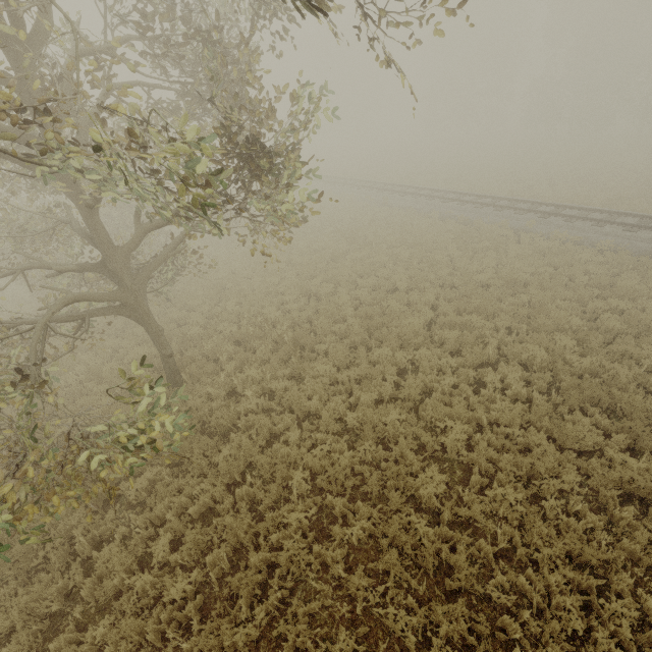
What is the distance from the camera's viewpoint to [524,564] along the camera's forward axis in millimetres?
5340

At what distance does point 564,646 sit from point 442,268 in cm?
1167

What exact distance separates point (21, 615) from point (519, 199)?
81.1 ft

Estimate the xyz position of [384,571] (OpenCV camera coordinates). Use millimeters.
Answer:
(994, 4157, 5531)

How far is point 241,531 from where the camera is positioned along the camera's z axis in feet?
19.6

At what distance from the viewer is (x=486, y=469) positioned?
22.3ft

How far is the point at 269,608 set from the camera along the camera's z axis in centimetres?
521

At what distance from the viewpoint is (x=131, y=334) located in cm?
1235

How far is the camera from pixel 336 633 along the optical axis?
494cm

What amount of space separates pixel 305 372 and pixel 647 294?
11.7m

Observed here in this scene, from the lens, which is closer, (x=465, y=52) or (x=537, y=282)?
(x=537, y=282)

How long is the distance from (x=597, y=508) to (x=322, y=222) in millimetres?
19126

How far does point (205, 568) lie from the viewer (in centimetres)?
574

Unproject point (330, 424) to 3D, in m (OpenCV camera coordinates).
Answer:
(0.11, 2.37, 7.87)

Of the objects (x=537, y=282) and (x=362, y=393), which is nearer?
(x=362, y=393)

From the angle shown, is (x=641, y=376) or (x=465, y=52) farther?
(x=465, y=52)

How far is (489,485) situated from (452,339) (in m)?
4.26

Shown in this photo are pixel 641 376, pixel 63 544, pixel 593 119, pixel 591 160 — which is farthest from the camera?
pixel 593 119

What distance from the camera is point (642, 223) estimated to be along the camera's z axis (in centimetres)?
1477

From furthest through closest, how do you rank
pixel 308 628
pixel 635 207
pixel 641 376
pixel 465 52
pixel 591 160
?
pixel 465 52 → pixel 591 160 → pixel 635 207 → pixel 641 376 → pixel 308 628

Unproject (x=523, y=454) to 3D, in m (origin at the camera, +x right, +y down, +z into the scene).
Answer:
(3.87, 2.53, 6.40)
